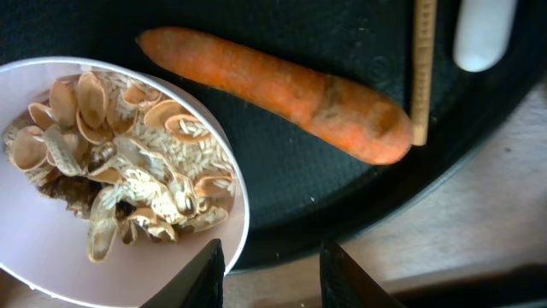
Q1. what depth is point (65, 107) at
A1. 11.2 centimetres

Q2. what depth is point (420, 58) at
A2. 13.1 centimetres

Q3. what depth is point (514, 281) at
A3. 20.6 centimetres

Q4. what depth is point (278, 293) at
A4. 20.8 centimetres

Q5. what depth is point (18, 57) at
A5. 13.2 centimetres

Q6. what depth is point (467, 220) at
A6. 18.3 centimetres

